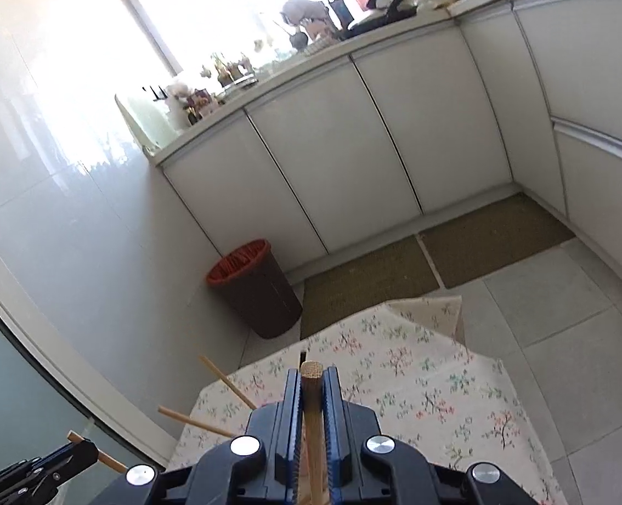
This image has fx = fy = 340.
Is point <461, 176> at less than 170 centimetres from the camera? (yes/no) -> yes
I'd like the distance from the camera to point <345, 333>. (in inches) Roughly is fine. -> Maybe 24 inches.
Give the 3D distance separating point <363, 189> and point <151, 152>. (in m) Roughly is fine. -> Looks like 0.81 metres.
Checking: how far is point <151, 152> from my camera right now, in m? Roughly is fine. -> 1.15 metres, roughly.
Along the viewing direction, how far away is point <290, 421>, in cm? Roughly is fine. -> Depth: 9 centimetres.
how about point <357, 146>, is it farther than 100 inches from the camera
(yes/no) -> no
